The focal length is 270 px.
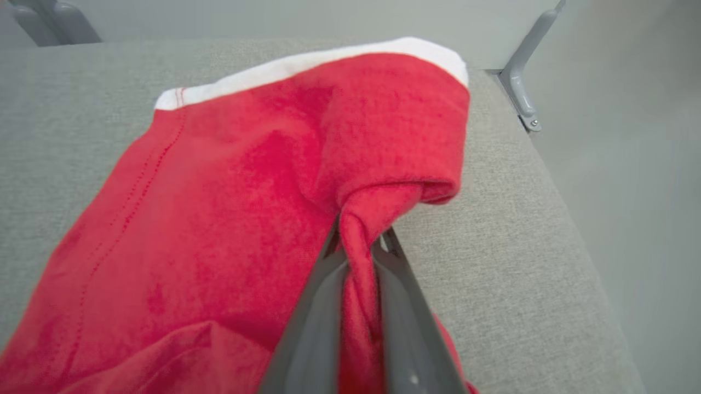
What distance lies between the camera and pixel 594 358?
0.498ft

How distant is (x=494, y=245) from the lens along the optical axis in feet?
0.573

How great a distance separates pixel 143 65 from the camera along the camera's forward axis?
196 mm

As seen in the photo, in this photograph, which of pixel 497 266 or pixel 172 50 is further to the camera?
pixel 172 50

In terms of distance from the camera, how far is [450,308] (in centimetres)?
15.2

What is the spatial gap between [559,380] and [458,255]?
0.283 ft

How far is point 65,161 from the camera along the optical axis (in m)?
0.151

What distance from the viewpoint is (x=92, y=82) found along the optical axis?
0.182 meters

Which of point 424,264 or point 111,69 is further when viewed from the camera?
point 111,69

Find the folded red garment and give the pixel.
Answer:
(235, 181)

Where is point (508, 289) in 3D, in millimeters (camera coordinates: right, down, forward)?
(96, 57, 163)

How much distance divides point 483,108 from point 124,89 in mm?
279

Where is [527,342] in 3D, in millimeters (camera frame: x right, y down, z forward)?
(101, 84, 151)

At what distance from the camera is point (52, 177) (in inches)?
5.71

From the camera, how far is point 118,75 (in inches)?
7.41

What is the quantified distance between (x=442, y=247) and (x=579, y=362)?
0.330ft

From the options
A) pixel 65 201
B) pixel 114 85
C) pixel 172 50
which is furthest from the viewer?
pixel 172 50

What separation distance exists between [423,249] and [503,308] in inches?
2.26
